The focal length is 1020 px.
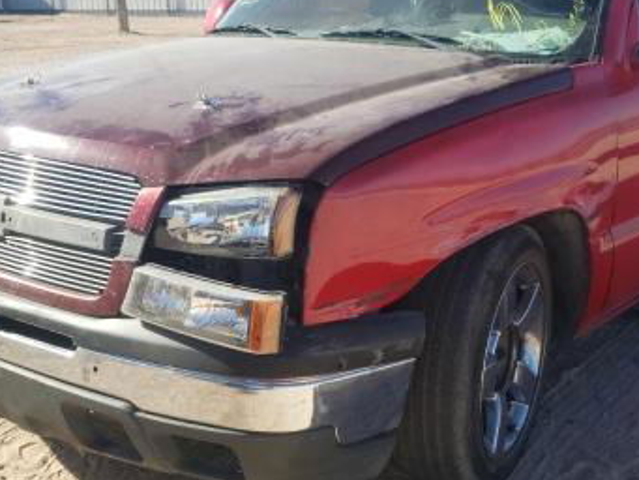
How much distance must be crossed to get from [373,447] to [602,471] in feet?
3.72

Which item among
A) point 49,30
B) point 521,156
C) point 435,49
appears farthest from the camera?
point 49,30

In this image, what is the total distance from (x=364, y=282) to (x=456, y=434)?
0.66 metres

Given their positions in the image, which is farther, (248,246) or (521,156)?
(521,156)

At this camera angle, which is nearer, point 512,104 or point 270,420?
point 270,420

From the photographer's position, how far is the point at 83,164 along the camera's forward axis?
2680 millimetres

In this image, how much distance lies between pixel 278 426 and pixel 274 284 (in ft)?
1.15

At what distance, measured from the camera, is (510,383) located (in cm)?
332

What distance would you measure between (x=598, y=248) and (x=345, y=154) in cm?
128

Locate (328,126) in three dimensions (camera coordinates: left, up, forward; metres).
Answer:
(-0.03, 0.30, 2.68)

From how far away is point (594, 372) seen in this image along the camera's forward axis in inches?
166

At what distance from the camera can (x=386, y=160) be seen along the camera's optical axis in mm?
2599

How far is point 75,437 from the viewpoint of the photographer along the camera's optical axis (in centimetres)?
279

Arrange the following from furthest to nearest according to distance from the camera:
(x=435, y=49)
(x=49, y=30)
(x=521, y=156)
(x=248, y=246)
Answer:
(x=49, y=30) > (x=435, y=49) > (x=521, y=156) > (x=248, y=246)

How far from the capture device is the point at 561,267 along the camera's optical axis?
11.3 feet

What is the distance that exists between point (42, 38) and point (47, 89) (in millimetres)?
23323

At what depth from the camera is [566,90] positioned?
324 centimetres

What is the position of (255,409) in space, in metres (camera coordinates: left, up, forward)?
(0.15, -0.41, 2.44)

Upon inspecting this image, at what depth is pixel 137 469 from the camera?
3.40 meters

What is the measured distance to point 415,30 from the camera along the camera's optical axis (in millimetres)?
3774

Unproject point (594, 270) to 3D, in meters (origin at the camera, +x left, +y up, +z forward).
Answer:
(-0.94, -0.11, 3.44)

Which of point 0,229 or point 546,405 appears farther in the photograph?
point 546,405

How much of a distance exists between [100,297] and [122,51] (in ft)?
5.71
